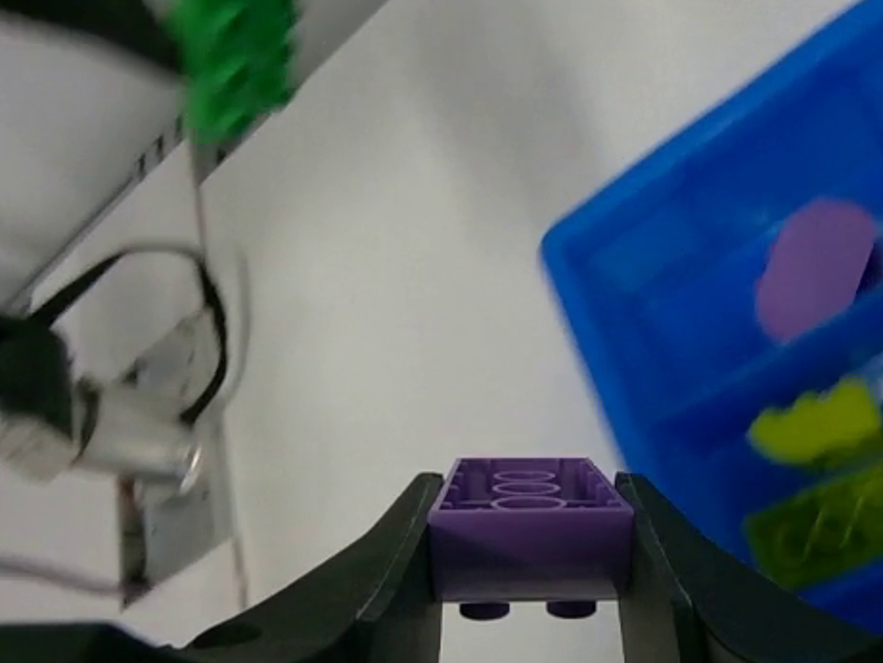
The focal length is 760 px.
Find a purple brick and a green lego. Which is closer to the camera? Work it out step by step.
Purple brick: pixel (521, 527), depth ≈ 11.7 cm
Green lego: pixel (236, 10), depth ≈ 17.7 cm
Comparison: 11.7 < 17.7
Closer to the camera: purple brick
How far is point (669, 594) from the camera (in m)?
0.088
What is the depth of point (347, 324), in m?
0.504
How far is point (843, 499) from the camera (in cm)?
27.8
